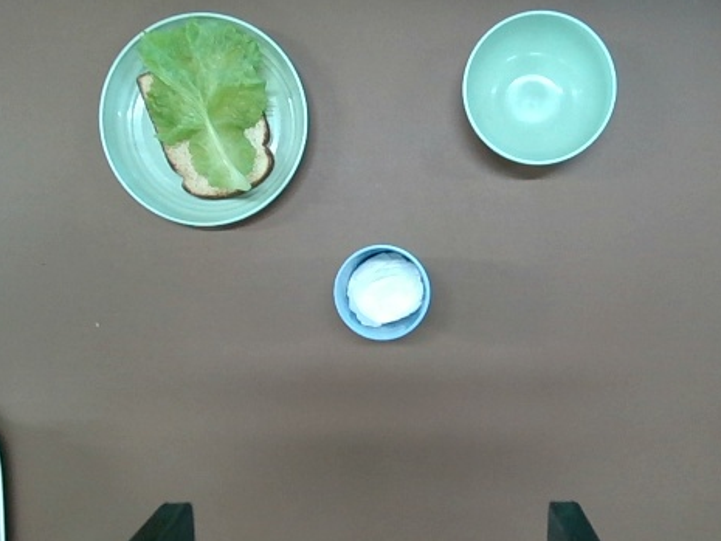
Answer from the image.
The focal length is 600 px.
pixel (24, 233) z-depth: 634 millimeters
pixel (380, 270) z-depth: 572 millimeters
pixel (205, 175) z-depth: 577 millimeters
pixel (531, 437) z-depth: 584 millimeters
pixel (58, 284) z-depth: 633 millimeters
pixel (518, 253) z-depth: 580 millimeters
